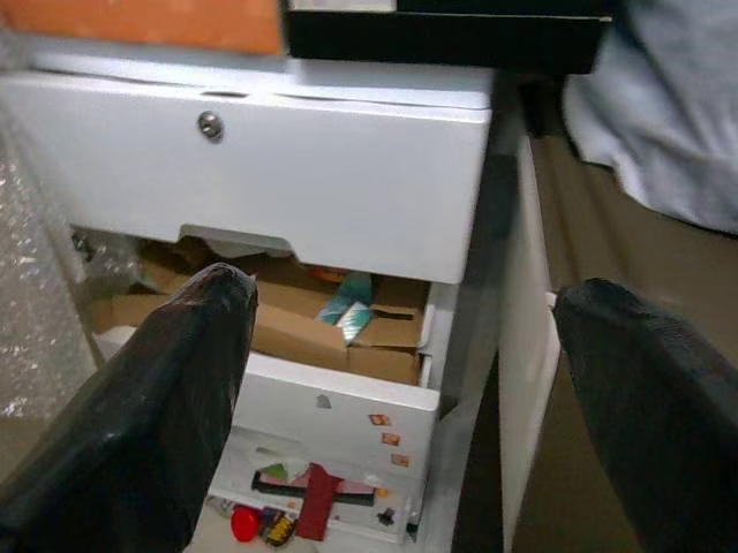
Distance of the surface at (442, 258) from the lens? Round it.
about 38 centimetres
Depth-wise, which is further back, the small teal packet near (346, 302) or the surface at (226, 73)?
the small teal packet near (346, 302)
